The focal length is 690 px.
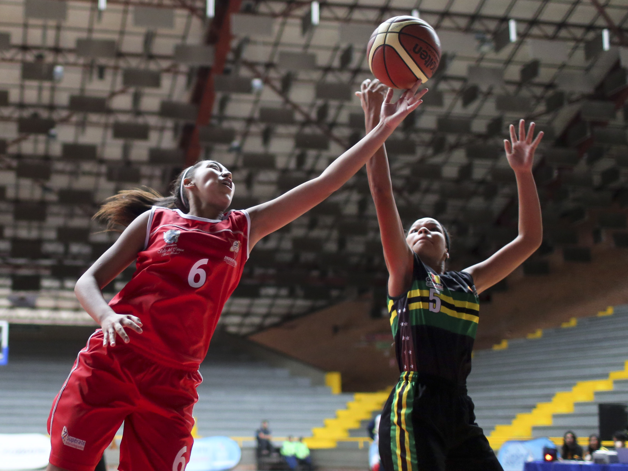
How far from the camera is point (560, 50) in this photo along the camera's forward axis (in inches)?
527

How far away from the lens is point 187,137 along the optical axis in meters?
17.7

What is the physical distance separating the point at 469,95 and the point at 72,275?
1219cm

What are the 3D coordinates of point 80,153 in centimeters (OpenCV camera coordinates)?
(-550, -193, 1628)

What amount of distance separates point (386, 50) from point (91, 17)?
1373cm

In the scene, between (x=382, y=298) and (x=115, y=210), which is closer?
(x=115, y=210)

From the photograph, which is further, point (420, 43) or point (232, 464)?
point (232, 464)

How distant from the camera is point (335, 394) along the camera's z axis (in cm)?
2093

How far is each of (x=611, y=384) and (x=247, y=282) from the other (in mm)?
13065

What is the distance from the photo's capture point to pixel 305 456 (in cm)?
1396

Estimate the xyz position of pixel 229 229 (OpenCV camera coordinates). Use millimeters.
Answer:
(-276, -20, 2264)

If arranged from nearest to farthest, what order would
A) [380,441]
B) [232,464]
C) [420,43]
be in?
[380,441] → [420,43] → [232,464]

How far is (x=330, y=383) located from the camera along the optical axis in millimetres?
23479

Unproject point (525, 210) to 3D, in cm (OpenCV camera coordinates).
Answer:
(95, -11, 309)

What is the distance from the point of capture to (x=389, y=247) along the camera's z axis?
2.58 metres

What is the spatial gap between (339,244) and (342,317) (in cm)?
560

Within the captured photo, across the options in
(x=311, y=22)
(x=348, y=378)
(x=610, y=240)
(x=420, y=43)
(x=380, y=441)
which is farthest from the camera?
(x=348, y=378)

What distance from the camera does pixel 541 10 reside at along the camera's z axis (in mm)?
15930

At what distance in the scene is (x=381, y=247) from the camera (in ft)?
69.9

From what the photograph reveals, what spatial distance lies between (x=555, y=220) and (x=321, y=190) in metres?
19.6

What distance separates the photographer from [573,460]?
836cm

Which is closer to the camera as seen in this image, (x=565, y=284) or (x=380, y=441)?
(x=380, y=441)

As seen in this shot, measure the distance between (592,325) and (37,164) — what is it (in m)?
14.7
